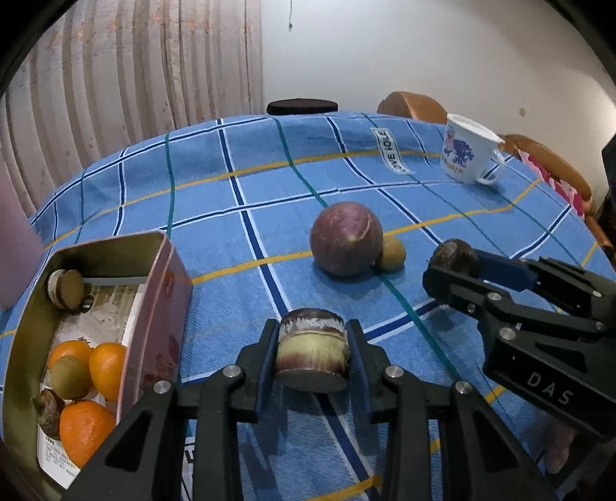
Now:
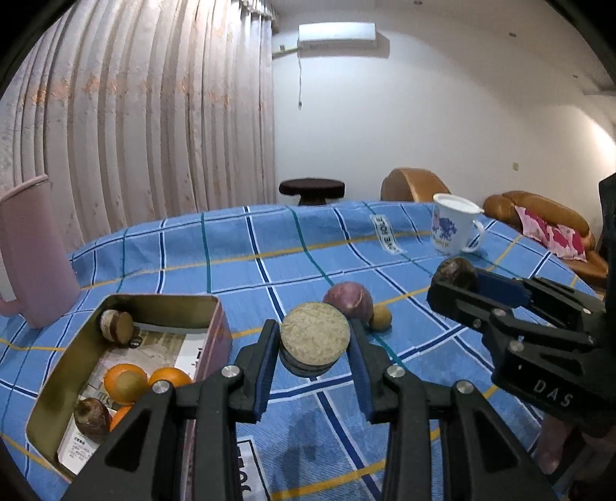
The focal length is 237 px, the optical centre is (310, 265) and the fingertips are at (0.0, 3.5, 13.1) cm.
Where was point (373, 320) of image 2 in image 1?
[382, 257]
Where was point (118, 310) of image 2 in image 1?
[64, 269]
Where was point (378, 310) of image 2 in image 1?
[389, 244]
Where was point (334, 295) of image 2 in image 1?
[329, 221]
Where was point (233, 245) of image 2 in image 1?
[203, 164]
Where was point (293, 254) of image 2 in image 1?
[276, 170]
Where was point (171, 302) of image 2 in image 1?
[121, 246]
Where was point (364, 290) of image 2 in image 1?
[371, 215]
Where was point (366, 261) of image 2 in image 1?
[367, 178]
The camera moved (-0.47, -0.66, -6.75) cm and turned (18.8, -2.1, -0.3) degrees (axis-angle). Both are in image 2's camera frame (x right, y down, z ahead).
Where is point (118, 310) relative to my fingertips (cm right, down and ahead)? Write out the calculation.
In image 1: (64, 269)
Lens distortion: too large to triangulate
Depth: about 18.8 cm
Right of the camera: about -20.5 cm
Down from the camera: about 4.8 cm
Offset = (right, down, depth) - fingertips = (-20.5, 4.8, 18.8) - (0.0, 3.5, 13.1) = (-20.5, 1.3, 5.7) cm
If I closed now, would that point be between the fingertips? no
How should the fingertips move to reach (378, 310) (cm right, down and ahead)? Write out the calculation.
In image 1: (389, 244)
Lens distortion: small
Without the rotation = (389, 244) rotated by (-18.8, 2.1, 0.3) degrees = (401, 324)
Parallax in x = 401 - 378 = 23 px
Pixels from centre = 401 - 310 = 91 px
Depth = (focal length * move right - pixels from centre * move ahead) / parallax = (237 * (-0.47) - 91 * (-6.75)) / 23 = (-111.39 - (-614.25)) / 23 = 502.86 / 23 = 21.9 cm
Right of the camera: about 6.6 cm
Down from the camera: about 4.4 cm
Offset = (right, down, depth) - fingertips = (6.6, 4.4, 21.9) - (0.0, 3.5, 13.1) = (6.6, 0.9, 8.8) cm
If I closed now, would that point be between the fingertips? no
